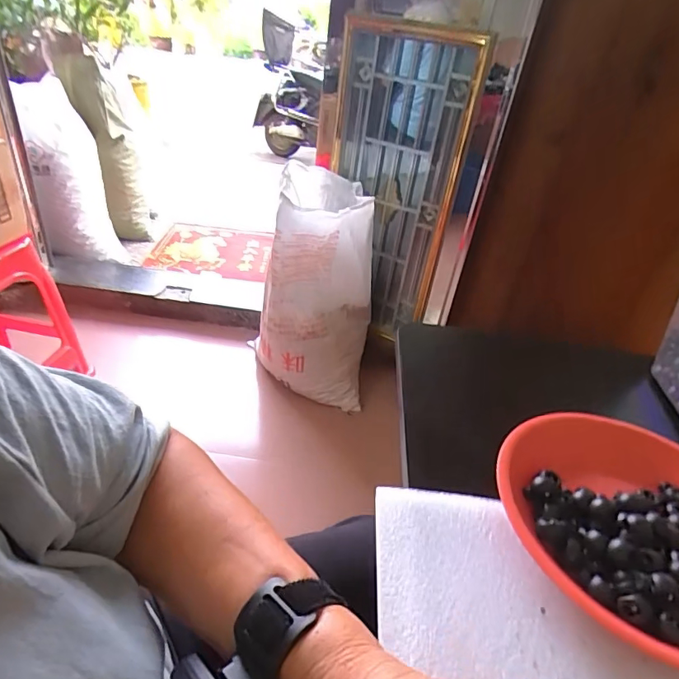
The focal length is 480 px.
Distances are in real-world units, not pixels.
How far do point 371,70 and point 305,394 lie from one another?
91.0cm

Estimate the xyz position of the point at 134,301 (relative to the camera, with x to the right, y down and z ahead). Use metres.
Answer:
(-0.744, -0.139, 1.715)

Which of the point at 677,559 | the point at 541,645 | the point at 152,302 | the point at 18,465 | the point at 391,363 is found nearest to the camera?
the point at 18,465

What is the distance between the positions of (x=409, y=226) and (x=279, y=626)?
1.246 meters

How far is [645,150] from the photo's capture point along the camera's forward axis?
133.4 centimetres

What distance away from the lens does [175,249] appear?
218.1cm

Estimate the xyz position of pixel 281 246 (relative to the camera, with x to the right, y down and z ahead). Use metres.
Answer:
(-0.144, -0.229, 1.177)

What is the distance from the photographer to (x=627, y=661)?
0.910ft

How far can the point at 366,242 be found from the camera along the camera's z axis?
117.7cm

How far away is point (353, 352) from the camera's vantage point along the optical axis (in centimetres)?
139.9

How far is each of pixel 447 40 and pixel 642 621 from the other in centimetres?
121.3

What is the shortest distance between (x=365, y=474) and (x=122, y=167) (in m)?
1.553

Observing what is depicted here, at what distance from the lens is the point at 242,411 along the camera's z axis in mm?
1874

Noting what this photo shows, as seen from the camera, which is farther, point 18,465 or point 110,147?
point 110,147

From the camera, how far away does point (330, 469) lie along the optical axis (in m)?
1.531

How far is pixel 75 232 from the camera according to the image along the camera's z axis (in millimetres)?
1807

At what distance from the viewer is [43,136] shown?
1517 mm

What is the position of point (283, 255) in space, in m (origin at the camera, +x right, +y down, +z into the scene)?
(-0.141, -0.212, 1.199)

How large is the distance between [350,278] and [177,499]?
3.275 feet

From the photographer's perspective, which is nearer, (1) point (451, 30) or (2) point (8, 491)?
(2) point (8, 491)

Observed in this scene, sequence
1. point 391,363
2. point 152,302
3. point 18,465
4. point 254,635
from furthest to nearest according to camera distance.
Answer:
point 152,302 > point 391,363 > point 254,635 > point 18,465

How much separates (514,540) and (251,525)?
181mm

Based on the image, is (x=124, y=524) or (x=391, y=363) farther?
(x=391, y=363)
